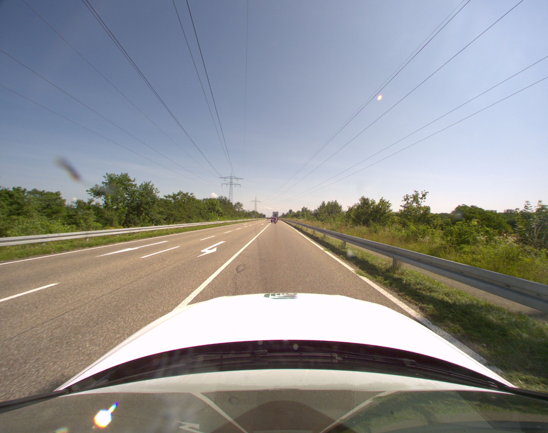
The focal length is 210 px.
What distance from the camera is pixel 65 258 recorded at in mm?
7596

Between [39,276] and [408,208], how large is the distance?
71.6 ft

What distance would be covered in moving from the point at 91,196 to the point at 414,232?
108 ft

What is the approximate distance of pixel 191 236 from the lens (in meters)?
16.0

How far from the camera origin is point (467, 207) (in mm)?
52465

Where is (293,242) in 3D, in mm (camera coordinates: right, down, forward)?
(914, 1602, 12289)

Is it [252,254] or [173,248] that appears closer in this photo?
[252,254]

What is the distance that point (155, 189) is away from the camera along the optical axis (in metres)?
31.0

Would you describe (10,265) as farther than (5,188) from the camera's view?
No

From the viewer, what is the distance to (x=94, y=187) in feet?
85.3

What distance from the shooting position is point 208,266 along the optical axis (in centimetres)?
635

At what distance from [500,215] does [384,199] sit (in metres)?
52.3

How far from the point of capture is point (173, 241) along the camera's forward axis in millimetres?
13037

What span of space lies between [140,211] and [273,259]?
1083 inches

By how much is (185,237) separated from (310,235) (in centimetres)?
954

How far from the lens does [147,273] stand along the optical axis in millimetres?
5614

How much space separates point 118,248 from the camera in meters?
10.0

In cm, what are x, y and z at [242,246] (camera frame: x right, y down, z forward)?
(-183, 160, 1057)

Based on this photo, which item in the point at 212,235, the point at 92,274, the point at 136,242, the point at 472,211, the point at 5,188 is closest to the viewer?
the point at 92,274

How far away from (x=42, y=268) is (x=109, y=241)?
6.06 m

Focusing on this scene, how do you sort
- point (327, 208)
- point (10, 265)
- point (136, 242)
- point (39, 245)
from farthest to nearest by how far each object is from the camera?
1. point (327, 208)
2. point (136, 242)
3. point (39, 245)
4. point (10, 265)

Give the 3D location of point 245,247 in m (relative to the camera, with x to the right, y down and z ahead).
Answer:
(-1.58, 1.58, 10.15)
